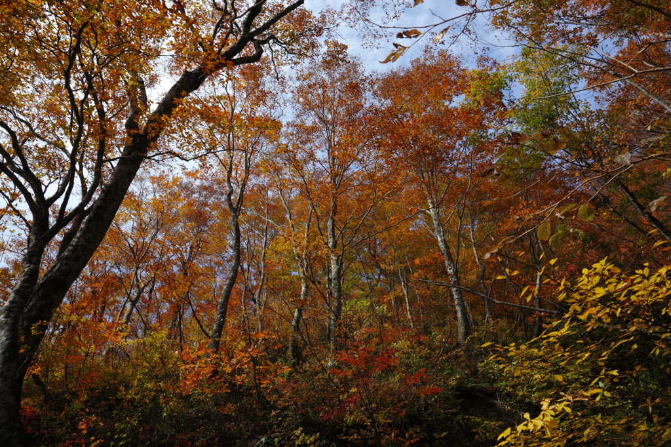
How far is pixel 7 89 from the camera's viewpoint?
16.1ft

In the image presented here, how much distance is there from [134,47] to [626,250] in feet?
39.7

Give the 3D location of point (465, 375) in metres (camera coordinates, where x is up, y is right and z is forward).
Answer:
(-3.61, 3.08, 7.05)

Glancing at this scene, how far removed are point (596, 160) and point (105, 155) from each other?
10455mm

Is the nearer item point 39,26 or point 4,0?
point 4,0

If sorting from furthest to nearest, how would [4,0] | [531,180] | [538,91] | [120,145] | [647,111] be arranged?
[531,180] → [538,91] → [120,145] → [647,111] → [4,0]

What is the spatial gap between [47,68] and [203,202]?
42.5ft

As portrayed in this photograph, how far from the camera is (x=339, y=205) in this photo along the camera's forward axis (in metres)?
11.2

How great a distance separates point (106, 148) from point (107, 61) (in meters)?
2.26

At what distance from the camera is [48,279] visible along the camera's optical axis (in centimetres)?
427

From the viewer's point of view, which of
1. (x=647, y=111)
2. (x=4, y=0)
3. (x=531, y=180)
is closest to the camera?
(x=4, y=0)

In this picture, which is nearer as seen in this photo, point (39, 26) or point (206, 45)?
point (39, 26)

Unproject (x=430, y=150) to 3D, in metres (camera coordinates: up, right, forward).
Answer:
(2.29, 2.97, 9.34)

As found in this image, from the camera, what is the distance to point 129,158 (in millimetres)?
5164

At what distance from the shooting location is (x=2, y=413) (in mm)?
3578

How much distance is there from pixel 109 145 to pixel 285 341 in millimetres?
9154

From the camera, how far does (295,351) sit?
36.4ft

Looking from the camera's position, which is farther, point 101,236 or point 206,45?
point 206,45

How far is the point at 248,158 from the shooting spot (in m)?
10.9

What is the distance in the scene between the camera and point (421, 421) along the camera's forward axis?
207 inches

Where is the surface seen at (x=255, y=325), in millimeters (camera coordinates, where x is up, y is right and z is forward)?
(-4618, -3638, 13508)

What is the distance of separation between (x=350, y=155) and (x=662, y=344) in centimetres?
806

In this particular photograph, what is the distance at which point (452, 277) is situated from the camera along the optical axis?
348 inches
